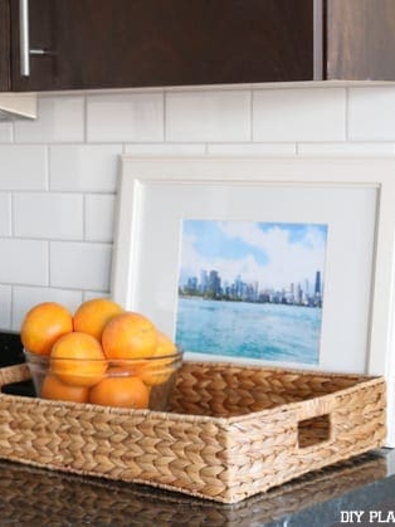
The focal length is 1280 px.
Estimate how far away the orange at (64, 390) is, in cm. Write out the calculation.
Endpoints: (41, 385), (88, 395)
Actual size: about 6.7 cm
Size in pixels = sqrt((88 - 41)^2 + (395 - 385)^2) = 48 px
Distance from the camera = focal length * actual size / size in pixels = 1280 * 6.7 / 48 = 178.7 cm
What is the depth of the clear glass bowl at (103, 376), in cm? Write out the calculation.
Endpoints: (25, 362), (182, 361)
Actual size: about 21.8 cm
Size in pixels = sqrt((182 - 25)^2 + (362 - 361)^2) = 157 px
Distance from the camera = focal length * actual size / size in pixels = 1280 * 21.8 / 157 = 177.7 cm
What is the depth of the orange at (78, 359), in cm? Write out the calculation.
Endpoints: (50, 363), (107, 363)
Actual size: about 8.0 cm
Size in pixels = 107 - 50 = 57 px
Distance from the camera = focal length * actual size / size in pixels = 1280 * 8.0 / 57 = 179.6 cm
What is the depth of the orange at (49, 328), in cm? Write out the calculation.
Endpoints: (46, 301), (46, 355)
Actual size: about 7.9 cm
Size in pixels = 355 - 301 = 54 px
Distance from the camera = focal length * actual size / size in pixels = 1280 * 7.9 / 54 = 187.3 cm
